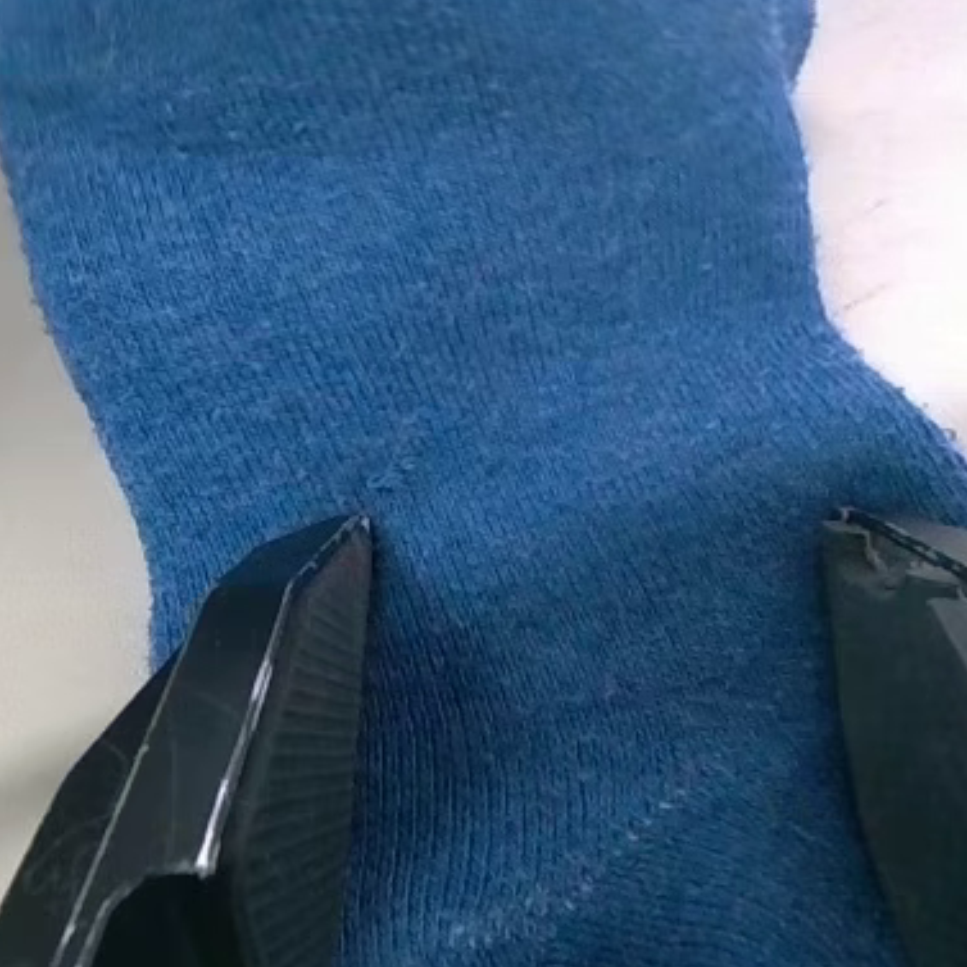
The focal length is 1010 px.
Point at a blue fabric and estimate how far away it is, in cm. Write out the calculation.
Position in the image: (398, 137)
Endpoints: (148, 547), (827, 322)
Size in pixels = √((827 - 148)² + (547 - 322)²) = 715 px
Real size ≈ 7.6 cm
Distance from the camera = focal length · real size / size in pixels = 1010 · 7.6 / 715 = 10.7 cm
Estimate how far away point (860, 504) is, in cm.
9.8
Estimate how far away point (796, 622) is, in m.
0.097
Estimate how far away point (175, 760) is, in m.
0.064
